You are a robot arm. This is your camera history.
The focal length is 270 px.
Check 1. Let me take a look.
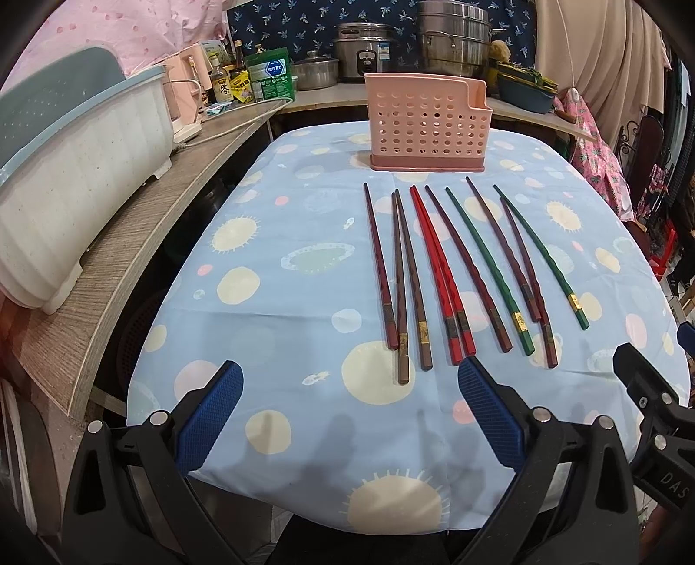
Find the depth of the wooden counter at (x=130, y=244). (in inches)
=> 9 inches
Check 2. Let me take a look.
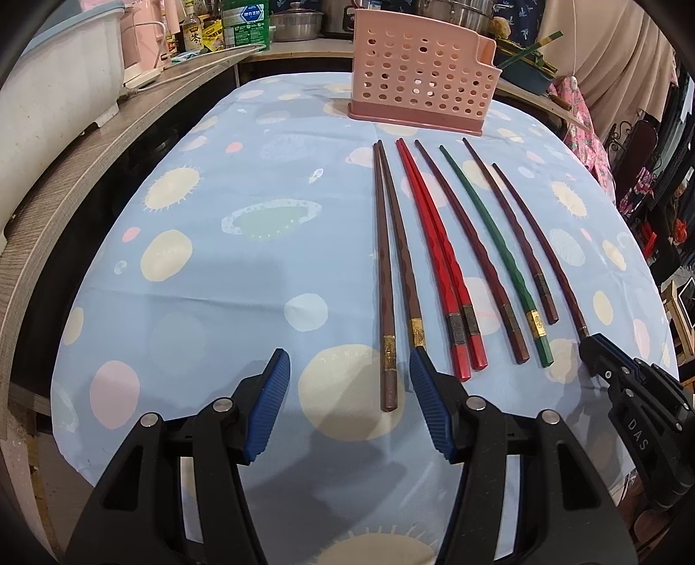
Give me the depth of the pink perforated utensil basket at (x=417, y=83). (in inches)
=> 9 inches
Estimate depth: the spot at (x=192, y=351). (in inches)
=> 5 inches
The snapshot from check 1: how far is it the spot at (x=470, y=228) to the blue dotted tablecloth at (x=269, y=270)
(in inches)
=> 9 inches
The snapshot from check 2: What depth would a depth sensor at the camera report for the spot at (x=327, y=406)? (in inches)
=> 5 inches
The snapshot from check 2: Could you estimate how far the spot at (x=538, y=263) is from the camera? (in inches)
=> 7 inches
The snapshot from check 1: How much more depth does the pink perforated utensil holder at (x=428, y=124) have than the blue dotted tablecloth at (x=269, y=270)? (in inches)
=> 2 inches
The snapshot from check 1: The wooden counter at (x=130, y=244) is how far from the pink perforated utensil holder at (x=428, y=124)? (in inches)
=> 16 inches
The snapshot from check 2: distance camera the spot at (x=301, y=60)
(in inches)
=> 19 inches
